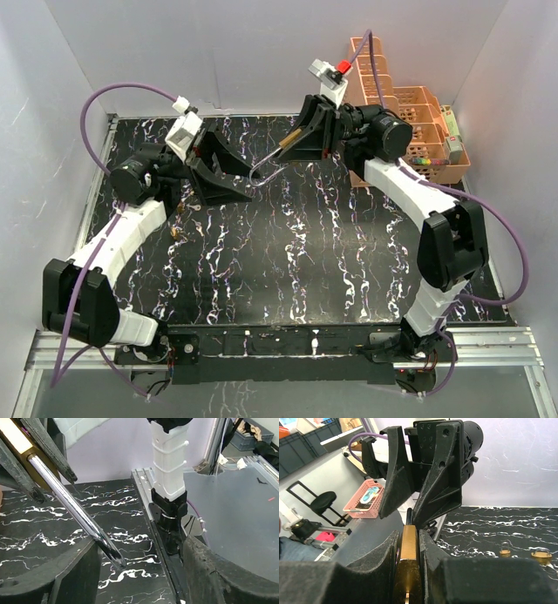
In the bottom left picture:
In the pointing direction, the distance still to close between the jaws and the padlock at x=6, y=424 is 4.4 cm.
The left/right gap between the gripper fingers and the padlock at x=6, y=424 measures 7.7 cm to the left.
